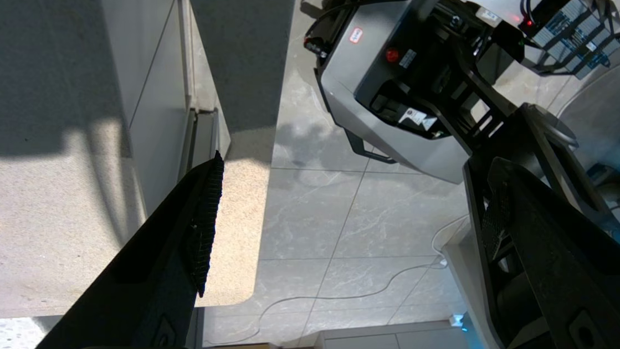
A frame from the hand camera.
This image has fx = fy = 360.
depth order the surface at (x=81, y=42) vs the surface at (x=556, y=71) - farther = the surface at (x=556, y=71)
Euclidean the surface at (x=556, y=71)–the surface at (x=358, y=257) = 1.27m
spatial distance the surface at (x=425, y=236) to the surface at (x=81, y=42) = 1.83m
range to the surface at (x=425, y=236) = 1.78m
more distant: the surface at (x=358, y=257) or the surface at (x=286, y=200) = the surface at (x=358, y=257)
